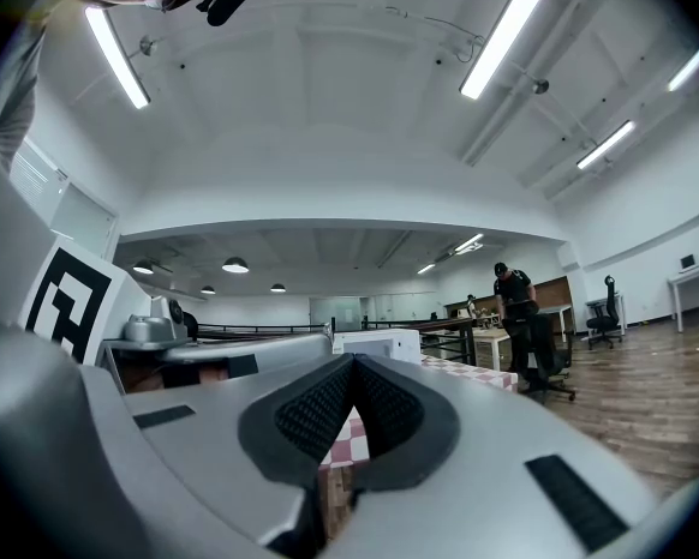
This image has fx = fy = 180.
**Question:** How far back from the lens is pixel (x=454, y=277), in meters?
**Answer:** 5.520m

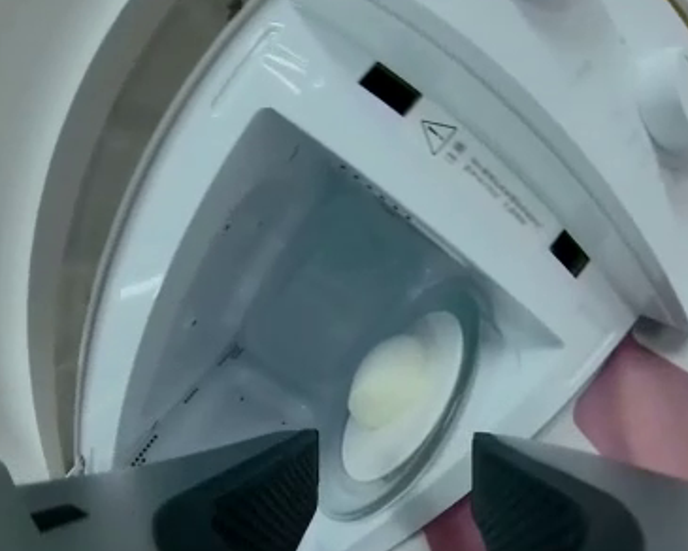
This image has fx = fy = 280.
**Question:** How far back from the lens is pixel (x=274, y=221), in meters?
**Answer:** 0.309m

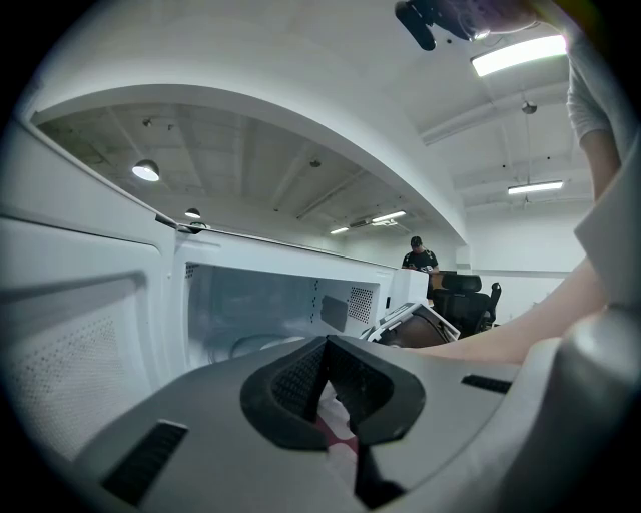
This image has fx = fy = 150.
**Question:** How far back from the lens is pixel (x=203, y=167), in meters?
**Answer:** 2.934m

